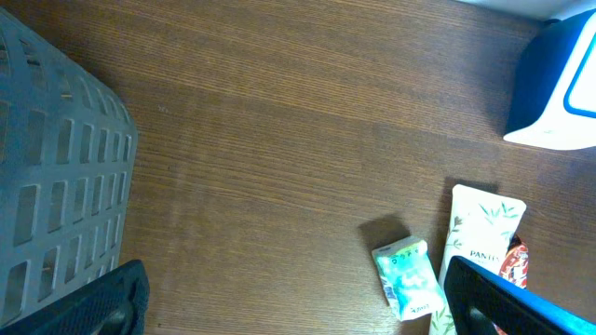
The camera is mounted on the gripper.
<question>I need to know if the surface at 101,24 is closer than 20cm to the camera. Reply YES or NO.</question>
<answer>NO</answer>
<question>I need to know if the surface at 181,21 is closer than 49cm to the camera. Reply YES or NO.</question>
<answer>YES</answer>
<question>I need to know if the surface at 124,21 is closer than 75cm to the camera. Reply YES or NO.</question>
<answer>YES</answer>
